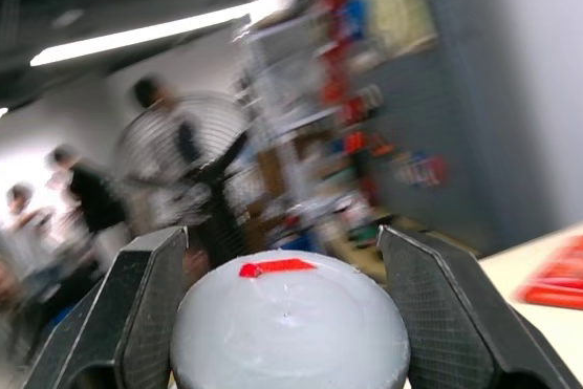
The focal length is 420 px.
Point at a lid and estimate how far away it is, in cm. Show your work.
Position in the image: (289, 366)
Opposite edges: (171, 355), (409, 355)
Size in the image = 409 − 171 = 238 px
Real size ≈ 4.5 cm
Depth = focal length × real size / size in the image = 420 × 4.5 / 238 = 7.9 cm
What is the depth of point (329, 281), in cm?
9.0
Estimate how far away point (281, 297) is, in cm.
8.7
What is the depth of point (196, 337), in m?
0.08
